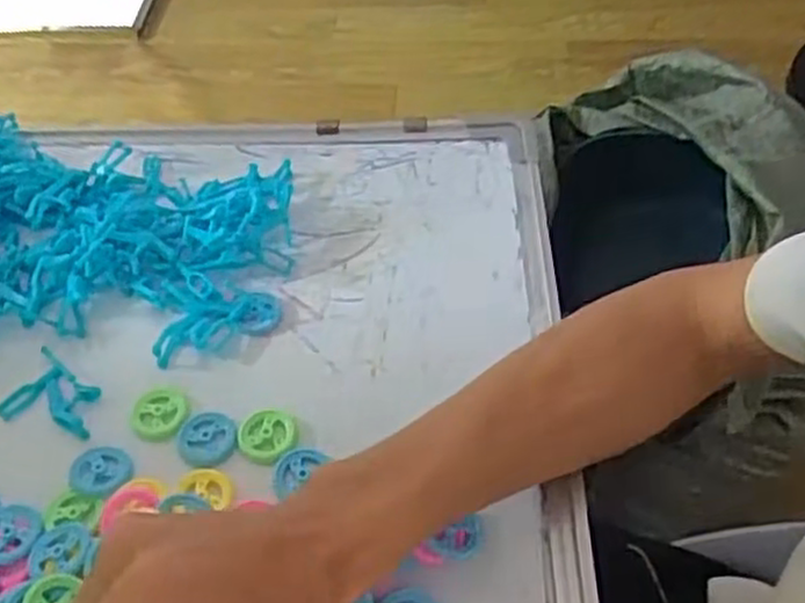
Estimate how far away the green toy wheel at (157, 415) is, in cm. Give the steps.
Opposite edges: (131, 414), (189, 414)
Actual size ~ 3.0 cm
Size in the image = 189 - 131 = 58 px
Focal length ~ 840 px
Distance from the camera = focal length * actual size / size in the image = 840 * 3.0 / 58 = 43.4 cm
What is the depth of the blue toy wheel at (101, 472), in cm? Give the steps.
Opposite edges: (69, 472), (133, 472)
Actual size ~ 3.2 cm
Size in the image = 133 - 69 = 64 px
Distance from the camera = focal length * actual size / size in the image = 840 * 3.2 / 64 = 42.0 cm
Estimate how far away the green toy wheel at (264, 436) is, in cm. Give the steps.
Opposite edges: (237, 436), (298, 436)
Actual size ~ 3.1 cm
Size in the image = 298 - 237 = 61 px
Distance from the camera = focal length * actual size / size in the image = 840 * 3.1 / 61 = 42.7 cm
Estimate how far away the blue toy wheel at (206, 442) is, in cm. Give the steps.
Opposite edges: (176, 439), (237, 439)
Actual size ~ 3.1 cm
Size in the image = 237 - 176 = 61 px
Distance from the camera = focal length * actual size / size in the image = 840 * 3.1 / 61 = 42.7 cm
